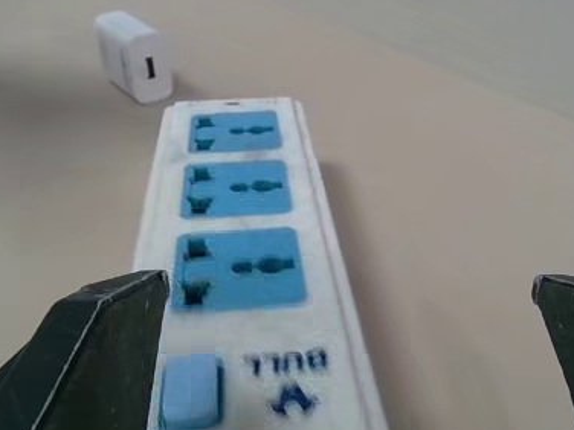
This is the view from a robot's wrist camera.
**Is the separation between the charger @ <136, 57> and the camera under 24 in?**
Yes.

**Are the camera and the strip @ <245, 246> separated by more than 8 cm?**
Yes.

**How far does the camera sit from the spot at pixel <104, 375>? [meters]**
0.07 m.

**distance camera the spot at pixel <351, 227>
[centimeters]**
23 cm.

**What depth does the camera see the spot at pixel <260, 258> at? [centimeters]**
17 cm.

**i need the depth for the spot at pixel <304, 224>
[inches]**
7 in.

